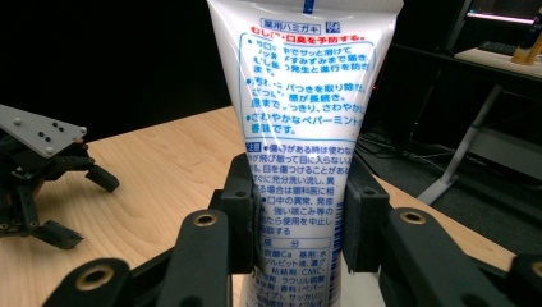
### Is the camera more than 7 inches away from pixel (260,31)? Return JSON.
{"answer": false}

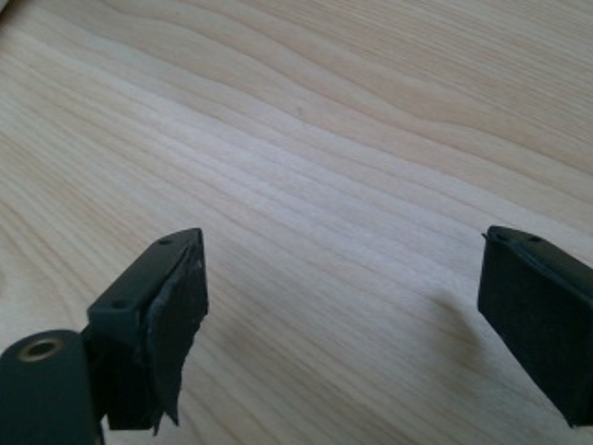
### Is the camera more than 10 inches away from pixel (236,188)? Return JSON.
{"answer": false}

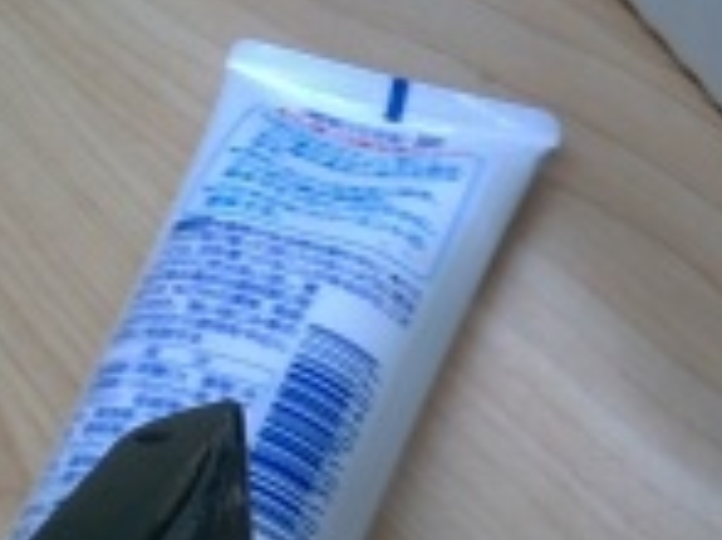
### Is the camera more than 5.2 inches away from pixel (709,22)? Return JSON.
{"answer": true}

